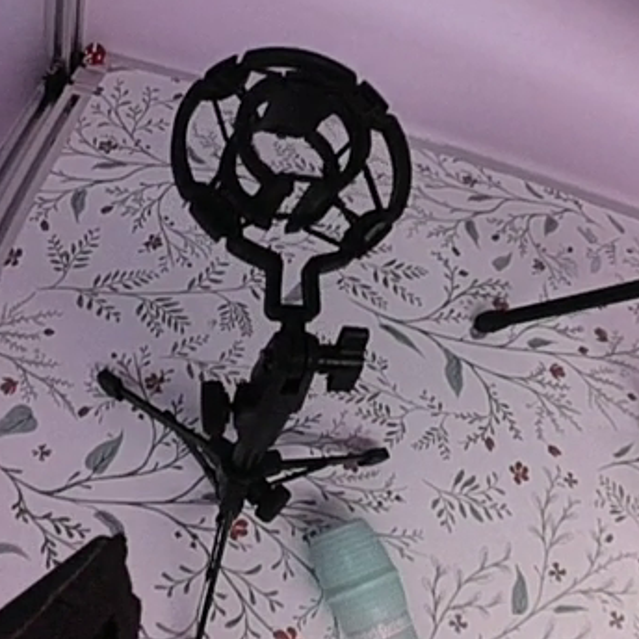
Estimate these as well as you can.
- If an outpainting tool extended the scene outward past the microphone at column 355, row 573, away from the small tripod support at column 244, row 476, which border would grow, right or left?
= right
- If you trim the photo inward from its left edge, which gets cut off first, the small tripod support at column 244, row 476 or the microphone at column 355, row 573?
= the small tripod support
